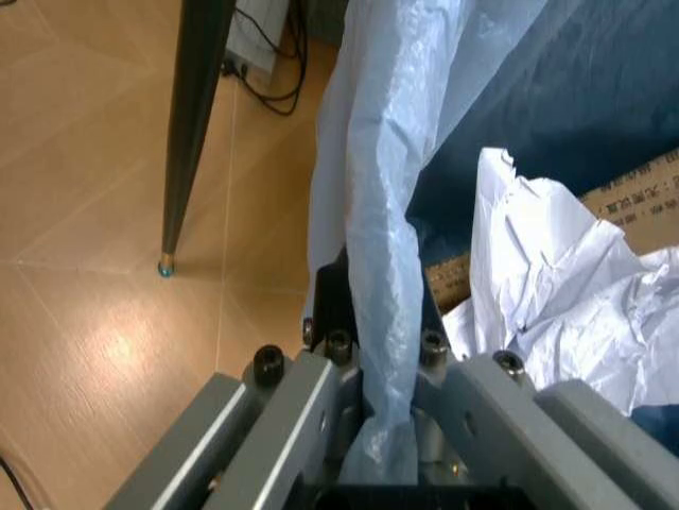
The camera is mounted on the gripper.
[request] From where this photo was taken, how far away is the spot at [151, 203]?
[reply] The spot at [151, 203] has a depth from the camera of 77.2 cm.
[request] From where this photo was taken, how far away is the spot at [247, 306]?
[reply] The spot at [247, 306] has a depth from the camera of 81.0 cm.
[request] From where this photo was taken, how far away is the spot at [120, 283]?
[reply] The spot at [120, 283] has a depth from the camera of 71.7 cm.
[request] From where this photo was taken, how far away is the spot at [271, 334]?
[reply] The spot at [271, 334] has a depth from the camera of 81.8 cm.
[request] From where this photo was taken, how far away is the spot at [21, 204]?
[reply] The spot at [21, 204] has a depth from the camera of 67.6 cm.
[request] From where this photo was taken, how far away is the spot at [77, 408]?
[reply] The spot at [77, 408] has a depth from the camera of 64.8 cm.
